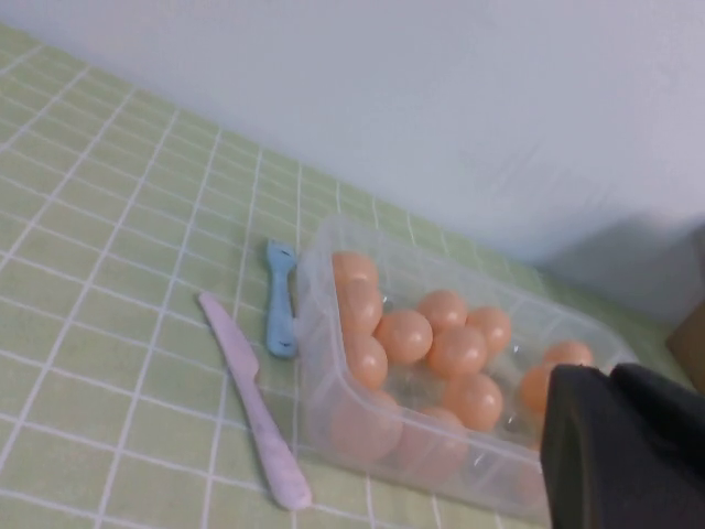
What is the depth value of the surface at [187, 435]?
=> 14.0in
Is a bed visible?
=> no
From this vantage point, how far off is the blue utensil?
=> 19.1in
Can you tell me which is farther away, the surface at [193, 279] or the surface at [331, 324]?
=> the surface at [193, 279]
